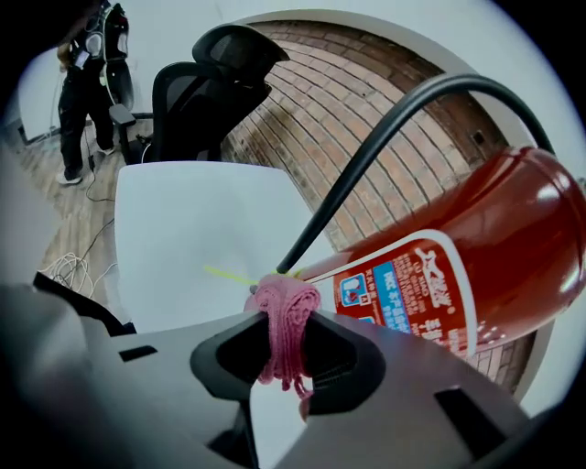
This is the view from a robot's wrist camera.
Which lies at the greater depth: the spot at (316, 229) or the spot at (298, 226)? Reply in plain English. In this photo, of the spot at (316, 229) and the spot at (298, 226), the more distant one is the spot at (298, 226).
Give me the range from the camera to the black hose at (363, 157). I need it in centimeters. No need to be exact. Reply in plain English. Measured from the camera, the black hose at (363, 157) is 8 cm away.
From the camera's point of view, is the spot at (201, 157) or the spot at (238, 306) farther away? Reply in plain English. Checking the spot at (238, 306) against the spot at (201, 157), the farther from the camera turns out to be the spot at (201, 157).
